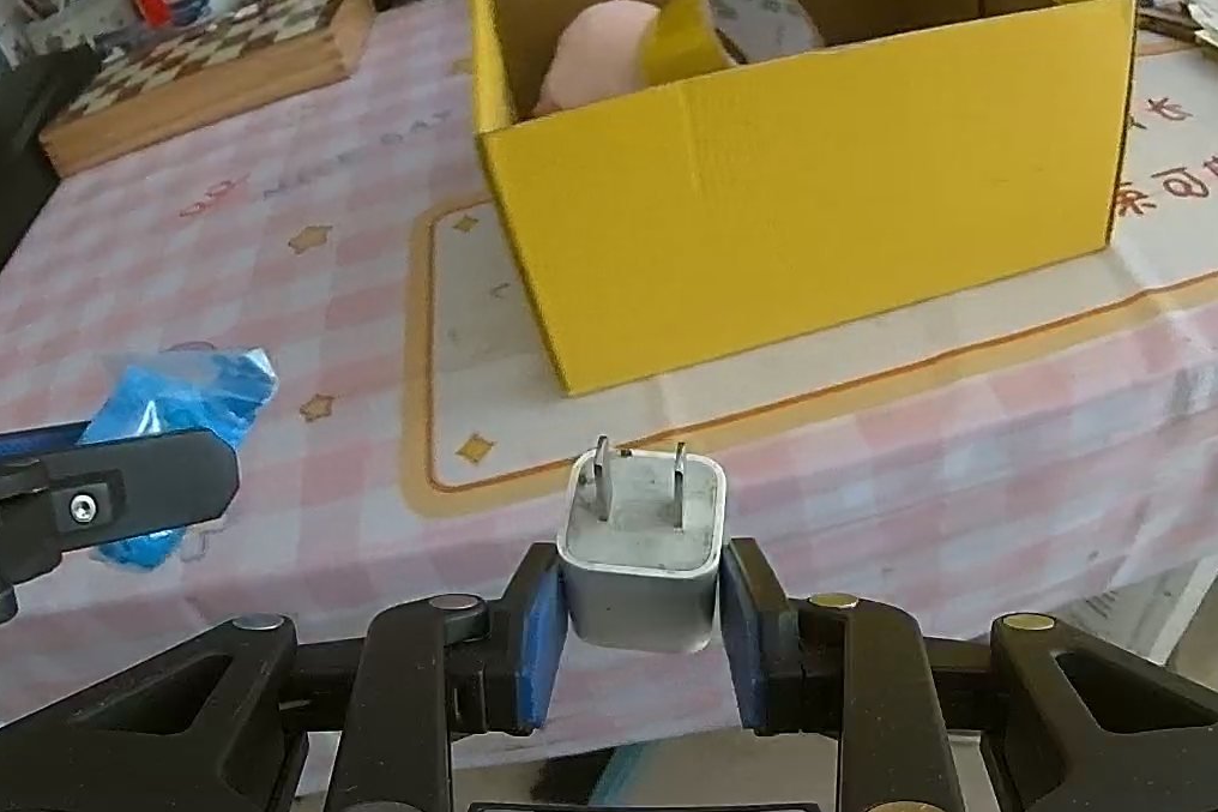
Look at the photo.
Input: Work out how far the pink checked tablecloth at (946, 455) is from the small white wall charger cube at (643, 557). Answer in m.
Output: 0.209m
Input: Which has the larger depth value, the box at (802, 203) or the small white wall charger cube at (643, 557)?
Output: The box
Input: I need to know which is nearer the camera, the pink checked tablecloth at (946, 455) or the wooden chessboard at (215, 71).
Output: The pink checked tablecloth
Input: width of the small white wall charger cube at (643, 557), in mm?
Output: 23mm
